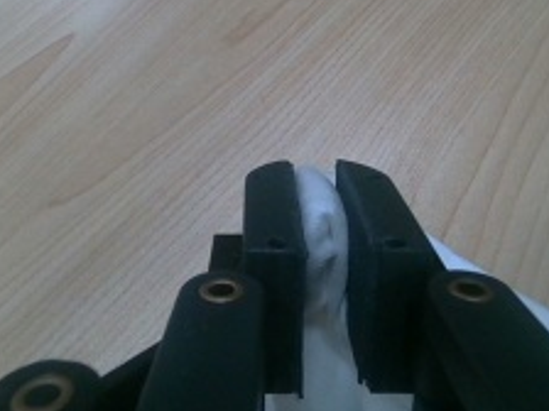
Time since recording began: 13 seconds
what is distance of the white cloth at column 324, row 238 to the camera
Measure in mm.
Roughly 97 millimeters
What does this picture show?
A black gripper is pinching a piece of white cloth above a light wood-grain surface.
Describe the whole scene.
A pale wood-grain surface fills the background. In the lower part of the view, two black gripper fingers hold white fabric between them, and more of the fabric shows at the right.
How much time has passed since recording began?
13 seconds have passed since recording began.
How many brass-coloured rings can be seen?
Three brass-coloured rings can be seen.
